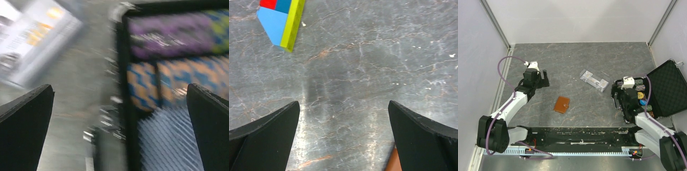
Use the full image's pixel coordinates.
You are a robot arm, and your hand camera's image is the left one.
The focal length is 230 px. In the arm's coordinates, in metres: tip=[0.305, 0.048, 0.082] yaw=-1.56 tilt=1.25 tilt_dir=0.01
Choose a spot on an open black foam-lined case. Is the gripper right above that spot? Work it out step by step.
Open black foam-lined case: pixel (123, 67)
Going straight down, the gripper lands at: (120, 98)
Offset right in the picture ≈ 0.003 m
Offset up in the picture ≈ 0.025 m
Picture right, in the arm's axes = (cos(yaw), sin(yaw)) = (cos(-1.56), sin(-1.56)) = (0.011, -1.000)
Picture up, in the arm's axes = (-sin(yaw), cos(yaw)) = (1.000, 0.011)
Move = offset right × picture right + offset up × picture up = 0.003 × (0.011, -1.000) + 0.025 × (1.000, 0.011) = (0.025, -0.003) m
Target = tip + move = (0.305, 0.048) + (0.025, -0.003) = (0.330, 0.045) m
Distance to move = √(0.025² + (-0.003)²) = 0.025 m
Lined up (within 0.02 m)? 0.025 ≥ 0.02, so no
